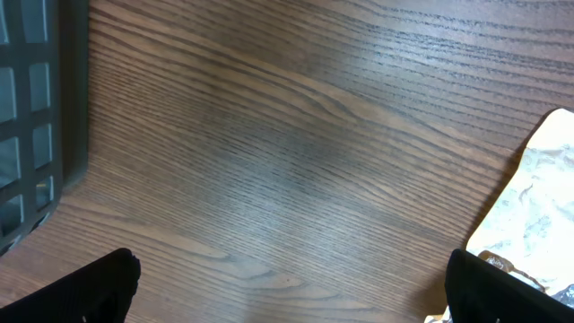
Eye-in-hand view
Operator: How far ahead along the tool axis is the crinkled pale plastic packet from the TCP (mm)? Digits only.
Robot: 82
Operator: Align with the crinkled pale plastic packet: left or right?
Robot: right
